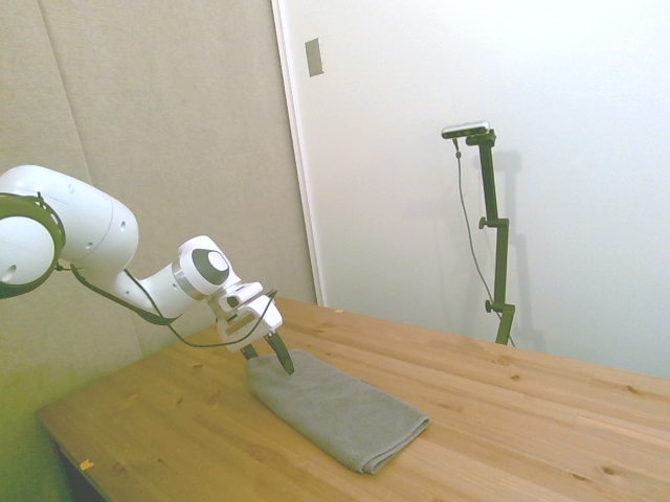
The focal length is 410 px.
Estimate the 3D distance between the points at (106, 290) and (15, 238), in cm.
28.5
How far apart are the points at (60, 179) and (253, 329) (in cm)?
46.0
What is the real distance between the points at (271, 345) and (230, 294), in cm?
13.6
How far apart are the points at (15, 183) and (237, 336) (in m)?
0.53
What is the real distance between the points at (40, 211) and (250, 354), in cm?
56.3
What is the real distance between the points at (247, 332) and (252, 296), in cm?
9.1
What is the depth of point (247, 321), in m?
0.87
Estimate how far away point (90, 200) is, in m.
0.55
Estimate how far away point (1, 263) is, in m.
0.40
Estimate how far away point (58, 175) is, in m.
0.52
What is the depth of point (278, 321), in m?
0.83
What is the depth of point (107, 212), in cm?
56.7
